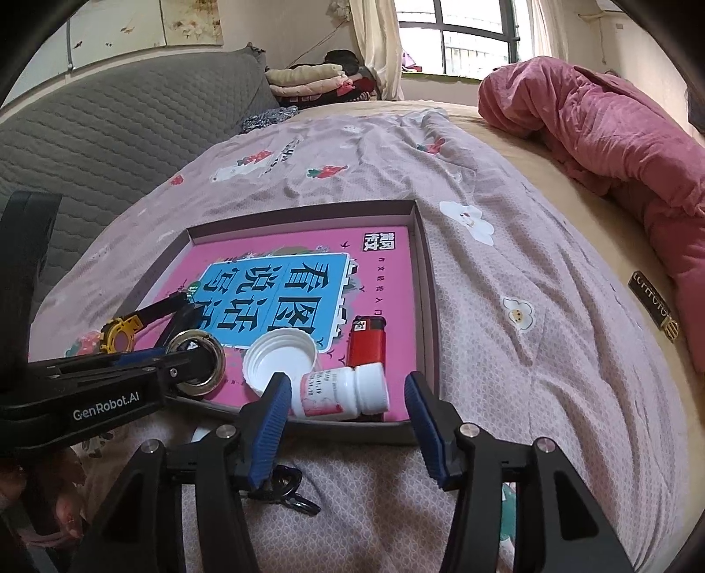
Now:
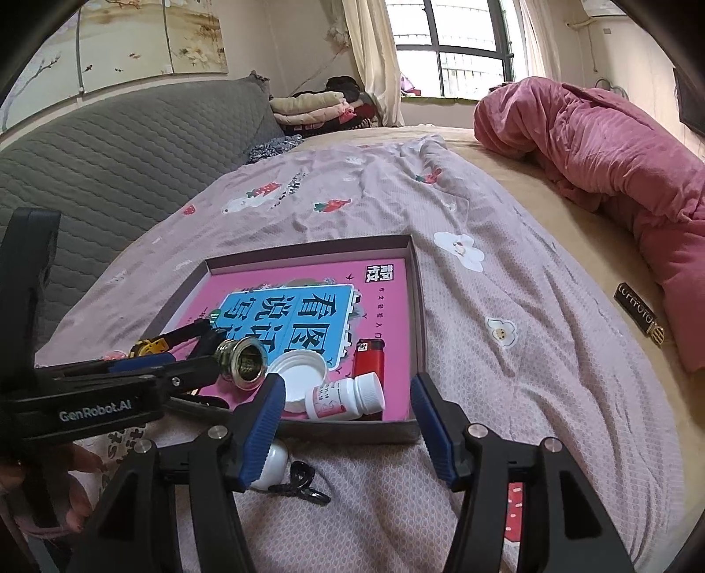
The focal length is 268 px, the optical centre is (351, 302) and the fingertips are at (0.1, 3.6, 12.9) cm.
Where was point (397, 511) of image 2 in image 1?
[399, 524]
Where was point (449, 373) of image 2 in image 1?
[462, 360]
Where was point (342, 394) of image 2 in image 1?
[339, 390]
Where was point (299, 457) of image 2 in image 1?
[283, 458]
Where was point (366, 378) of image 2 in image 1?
[369, 372]
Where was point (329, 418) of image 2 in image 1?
[321, 418]
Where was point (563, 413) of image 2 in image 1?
[585, 410]
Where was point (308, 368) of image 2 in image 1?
[295, 350]
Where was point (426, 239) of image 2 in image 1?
[431, 207]
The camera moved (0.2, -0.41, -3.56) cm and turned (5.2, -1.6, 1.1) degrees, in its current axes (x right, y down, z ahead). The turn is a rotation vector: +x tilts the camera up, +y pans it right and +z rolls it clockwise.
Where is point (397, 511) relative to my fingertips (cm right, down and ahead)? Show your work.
Match in image 1: (399, 524)
Lens distortion: too large to triangulate
Depth by eye ≈ 12.6 cm
Right of the camera ≈ 2.8 cm
Down from the camera ≈ 12.8 cm
Offset = (right, down, depth) − fingertips = (2.8, 12.8, 12.6) − (0.1, 3.6, 12.9) = (2.7, 9.2, -0.3) cm
Between the fingers? no
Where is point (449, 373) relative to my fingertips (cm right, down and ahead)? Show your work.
Match in image 1: (462, 360)
Lens distortion: small
Corrected for the turn = (462, 360) rotated by (-5.2, 1.6, -1.1) degrees = (475, 385)
Shift in x = 475 − 449 = 26 px
Pixels from centre = 475 − 351 = 124 px
Depth = (focal length × move right − pixels from centre × move ahead) ÷ shift = (268 × 0.2 − 124 × (-3.56)) ÷ 26 = (53.6 − (-441.44)) ÷ 26 = 495.04 ÷ 26 = 19.0 cm
Right of the camera ≈ 7.4 cm
Down from the camera ≈ 5.4 cm
Offset = (right, down, depth) − fingertips = (7.4, 5.4, 19.0) − (0.1, 3.6, 12.9) = (7.3, 1.8, 6.1) cm
Between the fingers? no
